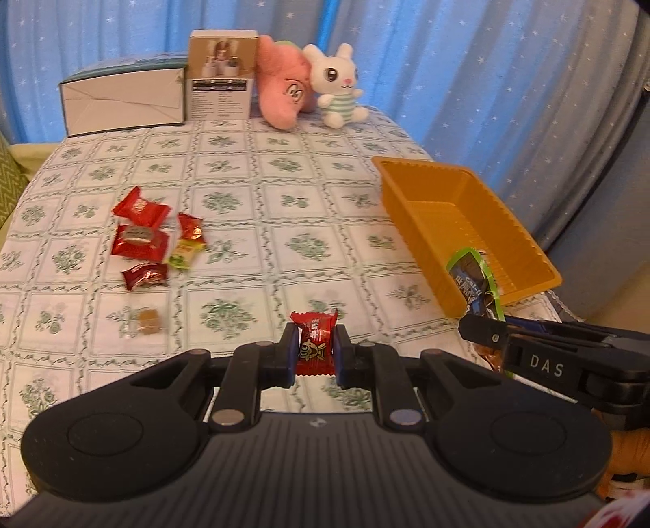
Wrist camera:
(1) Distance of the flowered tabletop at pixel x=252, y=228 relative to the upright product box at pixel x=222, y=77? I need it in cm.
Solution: The distance is about 36 cm.
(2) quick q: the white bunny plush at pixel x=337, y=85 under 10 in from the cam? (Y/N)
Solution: N
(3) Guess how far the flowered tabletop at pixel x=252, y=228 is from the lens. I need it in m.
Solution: About 0.38 m from the camera.
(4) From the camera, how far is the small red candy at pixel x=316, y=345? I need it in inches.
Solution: That's 5 in.
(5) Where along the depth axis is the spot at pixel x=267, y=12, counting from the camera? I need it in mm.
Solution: Close to 615 mm.
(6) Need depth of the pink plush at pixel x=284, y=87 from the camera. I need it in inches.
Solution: 22 in or so.
